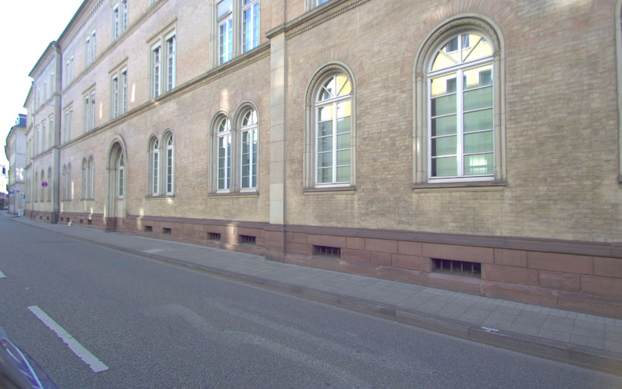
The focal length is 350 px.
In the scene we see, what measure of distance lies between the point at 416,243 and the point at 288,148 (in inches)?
158

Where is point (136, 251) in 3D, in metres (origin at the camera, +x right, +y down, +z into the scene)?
(-5.80, 1.83, 11.33)

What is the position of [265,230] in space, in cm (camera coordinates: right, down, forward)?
(-122, 94, 921)

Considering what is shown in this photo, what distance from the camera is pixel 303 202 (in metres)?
8.41

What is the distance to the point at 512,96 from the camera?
544 cm

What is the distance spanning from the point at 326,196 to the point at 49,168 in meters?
30.3

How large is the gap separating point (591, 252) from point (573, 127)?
167cm

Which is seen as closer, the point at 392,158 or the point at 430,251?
the point at 430,251

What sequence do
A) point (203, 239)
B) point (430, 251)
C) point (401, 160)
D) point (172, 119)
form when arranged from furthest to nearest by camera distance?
point (172, 119) > point (203, 239) > point (401, 160) > point (430, 251)

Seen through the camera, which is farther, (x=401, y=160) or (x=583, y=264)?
(x=401, y=160)

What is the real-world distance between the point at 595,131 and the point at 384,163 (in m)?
3.23

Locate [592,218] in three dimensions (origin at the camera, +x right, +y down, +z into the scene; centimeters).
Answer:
(381, 32, 478)

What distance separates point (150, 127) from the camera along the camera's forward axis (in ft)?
50.6

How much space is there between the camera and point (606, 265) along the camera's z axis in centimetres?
462

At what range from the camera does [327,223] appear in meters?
7.93

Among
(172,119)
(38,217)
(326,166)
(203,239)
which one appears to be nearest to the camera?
(326,166)

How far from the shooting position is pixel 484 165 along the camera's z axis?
20.9 feet

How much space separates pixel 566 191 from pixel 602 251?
88 centimetres

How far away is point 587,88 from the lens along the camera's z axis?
191 inches

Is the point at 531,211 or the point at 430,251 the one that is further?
the point at 430,251

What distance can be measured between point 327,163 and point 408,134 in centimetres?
266

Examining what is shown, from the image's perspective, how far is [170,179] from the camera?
14.3 m

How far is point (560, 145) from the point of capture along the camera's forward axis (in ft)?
16.6
